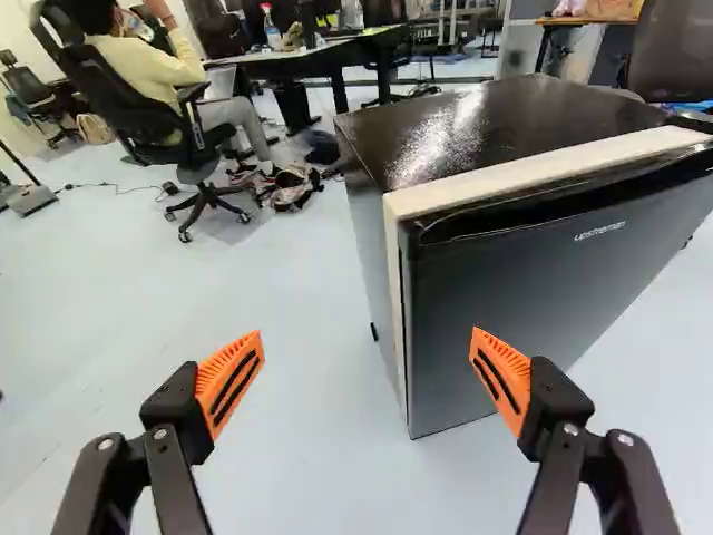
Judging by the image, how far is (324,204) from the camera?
1.844 m

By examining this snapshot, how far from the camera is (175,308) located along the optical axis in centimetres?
134.3

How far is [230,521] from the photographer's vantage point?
727 mm

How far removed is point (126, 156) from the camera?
11.168 feet

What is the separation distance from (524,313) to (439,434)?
58.2 cm

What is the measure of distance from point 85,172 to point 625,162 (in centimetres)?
496.2

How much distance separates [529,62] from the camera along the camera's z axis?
104.98 inches

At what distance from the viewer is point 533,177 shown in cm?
28.4

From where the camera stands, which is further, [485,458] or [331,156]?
[331,156]

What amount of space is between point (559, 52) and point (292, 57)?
8.728 feet

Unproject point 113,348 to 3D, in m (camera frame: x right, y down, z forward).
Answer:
(-1.182, 0.327, 1.218)

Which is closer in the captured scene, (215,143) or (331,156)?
(215,143)

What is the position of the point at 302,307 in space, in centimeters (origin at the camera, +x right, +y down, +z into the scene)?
(-29.8, 13.4, 123.1)

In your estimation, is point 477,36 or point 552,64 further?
point 477,36

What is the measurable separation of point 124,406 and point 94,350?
436 millimetres

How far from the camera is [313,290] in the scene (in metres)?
1.297

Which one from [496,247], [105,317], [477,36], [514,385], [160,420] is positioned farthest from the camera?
[477,36]

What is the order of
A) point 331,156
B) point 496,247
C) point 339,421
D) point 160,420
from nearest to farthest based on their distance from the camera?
point 160,420 < point 496,247 < point 339,421 < point 331,156

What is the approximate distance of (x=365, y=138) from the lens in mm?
421

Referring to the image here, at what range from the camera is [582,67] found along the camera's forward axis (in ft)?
8.188

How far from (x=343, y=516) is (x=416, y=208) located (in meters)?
0.838

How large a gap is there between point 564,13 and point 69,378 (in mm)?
4056

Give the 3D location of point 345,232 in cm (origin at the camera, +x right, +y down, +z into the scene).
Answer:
(-12.6, -27.3, 159.2)
